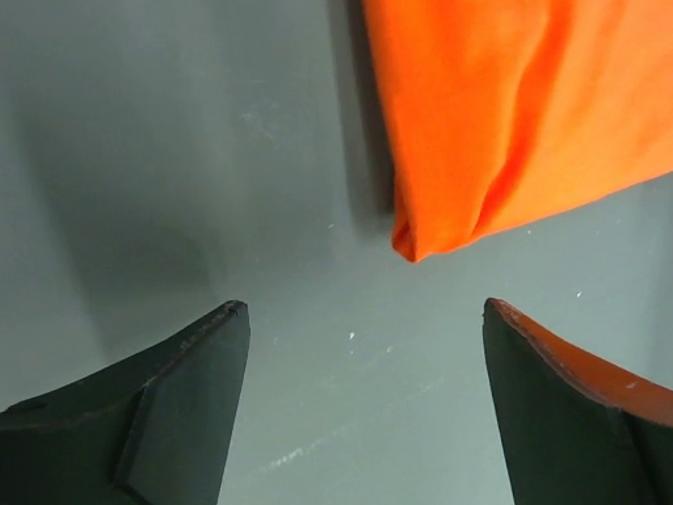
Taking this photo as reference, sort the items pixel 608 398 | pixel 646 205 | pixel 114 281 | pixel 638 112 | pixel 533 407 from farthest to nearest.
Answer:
pixel 646 205 > pixel 638 112 > pixel 114 281 > pixel 533 407 > pixel 608 398

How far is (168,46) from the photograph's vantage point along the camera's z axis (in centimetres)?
13.1

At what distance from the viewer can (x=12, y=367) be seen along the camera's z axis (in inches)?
5.30

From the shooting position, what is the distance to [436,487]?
10.04 inches

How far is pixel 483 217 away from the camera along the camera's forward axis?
0.172 metres

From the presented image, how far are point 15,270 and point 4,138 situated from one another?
0.032 metres

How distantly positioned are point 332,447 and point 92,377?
0.436ft

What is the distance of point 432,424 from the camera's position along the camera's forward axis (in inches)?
9.35

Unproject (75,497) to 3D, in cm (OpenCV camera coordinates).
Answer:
(-3.2, 3.1, 6.5)

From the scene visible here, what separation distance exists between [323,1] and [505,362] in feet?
0.369

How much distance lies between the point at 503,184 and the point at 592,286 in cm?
14.4

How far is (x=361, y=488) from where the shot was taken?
0.224 m

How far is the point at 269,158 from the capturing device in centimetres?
15.5

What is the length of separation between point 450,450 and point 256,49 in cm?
20.5

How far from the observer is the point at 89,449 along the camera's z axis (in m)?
0.068

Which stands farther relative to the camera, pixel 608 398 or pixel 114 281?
pixel 114 281

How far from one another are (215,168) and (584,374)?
10.8 centimetres

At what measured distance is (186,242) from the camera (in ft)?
0.488

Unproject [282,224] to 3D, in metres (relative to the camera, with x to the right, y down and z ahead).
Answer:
(-0.017, -0.009, 0.164)

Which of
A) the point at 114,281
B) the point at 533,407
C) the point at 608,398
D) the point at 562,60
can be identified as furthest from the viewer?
the point at 562,60

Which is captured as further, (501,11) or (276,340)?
(276,340)

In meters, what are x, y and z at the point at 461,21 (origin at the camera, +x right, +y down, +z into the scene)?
(0.036, -0.067, 0.146)
